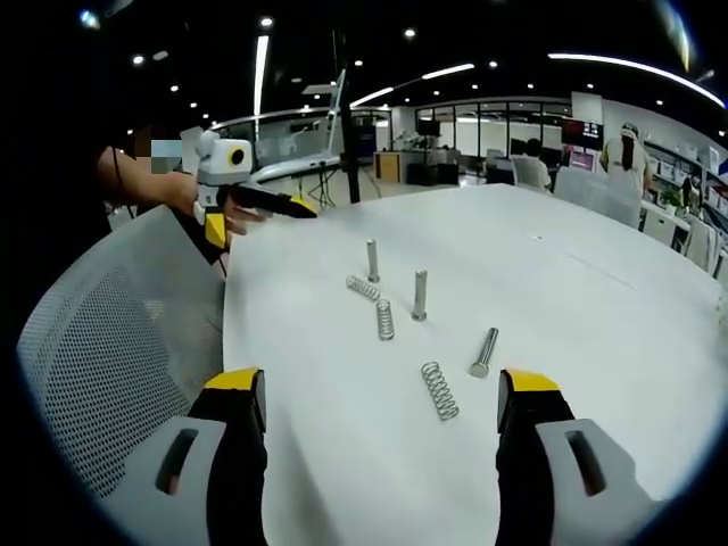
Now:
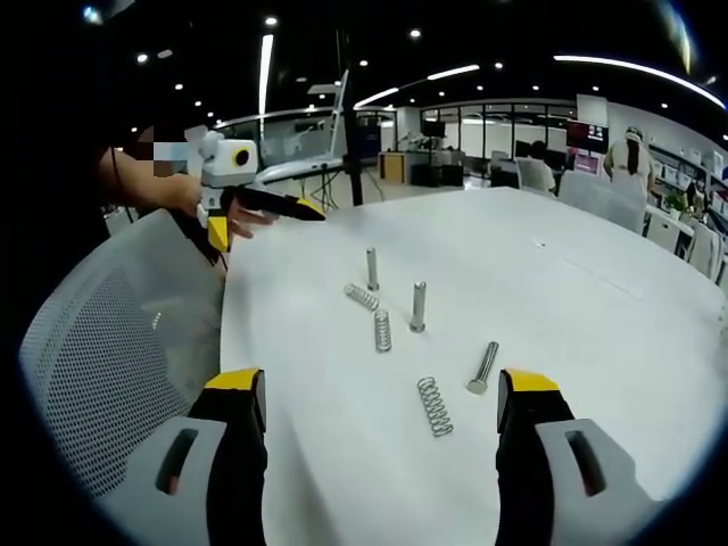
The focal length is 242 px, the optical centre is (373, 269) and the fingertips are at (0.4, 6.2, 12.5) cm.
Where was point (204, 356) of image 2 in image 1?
[206, 352]
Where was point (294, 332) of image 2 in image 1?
[295, 325]
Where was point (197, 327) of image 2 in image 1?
[198, 322]
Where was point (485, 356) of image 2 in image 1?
[485, 342]
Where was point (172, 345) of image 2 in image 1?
[173, 341]
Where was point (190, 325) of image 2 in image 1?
[191, 321]
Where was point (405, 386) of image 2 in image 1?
[408, 373]
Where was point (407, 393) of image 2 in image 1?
[411, 379]
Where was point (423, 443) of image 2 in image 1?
[428, 428]
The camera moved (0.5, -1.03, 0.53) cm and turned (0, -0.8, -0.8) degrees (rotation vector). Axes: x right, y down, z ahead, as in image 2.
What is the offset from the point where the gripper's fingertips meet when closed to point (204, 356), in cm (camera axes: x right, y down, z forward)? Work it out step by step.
Same point in image 1: (206, 352)
Lens distortion: too large to triangulate
Depth by eye ≈ 22.9 cm
Right of the camera ≈ -20.8 cm
Down from the camera ≈ 10.7 cm
From the fingertips = (right, down, depth) − fingertips = (-20.8, 10.7, 22.9) − (0.4, 6.2, 12.5) = (-21.2, 4.5, 10.4) cm
Between the fingers? no
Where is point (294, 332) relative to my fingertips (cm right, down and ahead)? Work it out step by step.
Same point in image 1: (295, 325)
Lens distortion: small
Corrected for the turn = (295, 325) rotated by (0, 0.8, 0.8) degrees = (298, 324)
Parallax in y = 324 − 332 = -8 px, too small to triangulate
Depth by eye ≈ 25.9 cm
Right of the camera ≈ -9.1 cm
Down from the camera ≈ 7.2 cm
From the fingertips = (right, down, depth) − fingertips = (-9.1, 7.2, 25.9) − (0.4, 6.2, 12.5) = (-9.5, 1.0, 13.4) cm
Between the fingers? no
